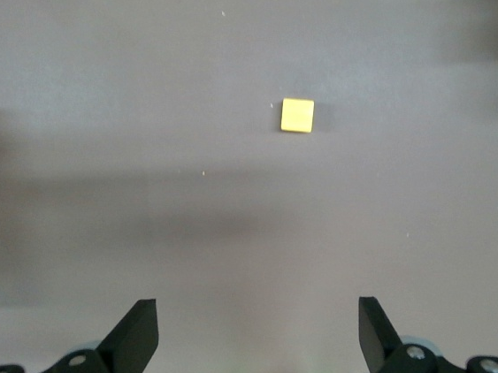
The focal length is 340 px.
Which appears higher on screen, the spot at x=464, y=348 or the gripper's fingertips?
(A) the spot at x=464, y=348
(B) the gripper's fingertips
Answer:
(B) the gripper's fingertips
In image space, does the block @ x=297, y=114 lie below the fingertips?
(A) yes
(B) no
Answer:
(B) no
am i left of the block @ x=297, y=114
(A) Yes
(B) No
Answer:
(A) Yes
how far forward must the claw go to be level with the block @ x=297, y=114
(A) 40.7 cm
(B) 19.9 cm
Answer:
(A) 40.7 cm
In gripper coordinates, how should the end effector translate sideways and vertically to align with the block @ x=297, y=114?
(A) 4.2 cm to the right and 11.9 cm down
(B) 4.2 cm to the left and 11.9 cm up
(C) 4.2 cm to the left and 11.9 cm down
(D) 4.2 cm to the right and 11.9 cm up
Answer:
(D) 4.2 cm to the right and 11.9 cm up
